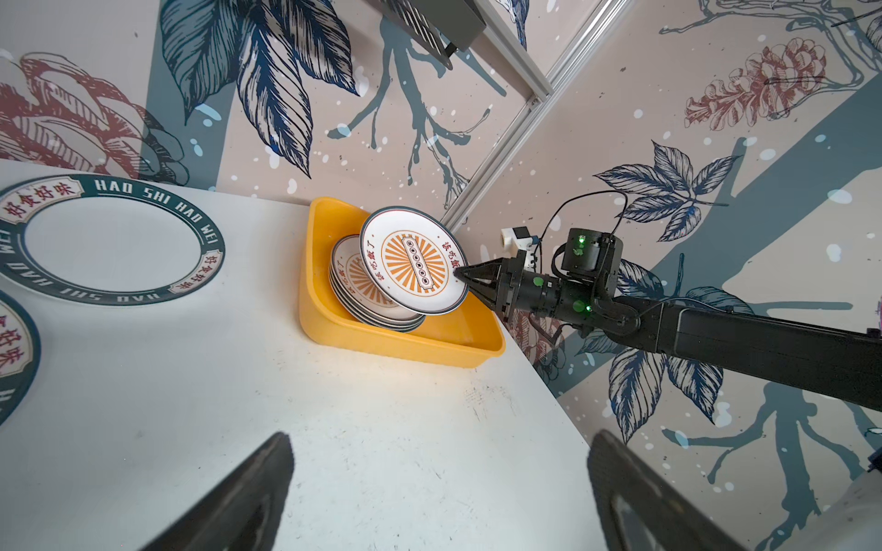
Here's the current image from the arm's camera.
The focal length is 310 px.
Someone wants to drag the lettered-rim plate at (111, 243) to the yellow plastic bin at (405, 344). Do they drag it right or left in the picture?
A) right
B) left
A
Judging by the image, which way, down or up, should the yellow plastic bin at (405, 344) go to reach the lettered-rim plate at (111, 243)?
A) down
B) up
B
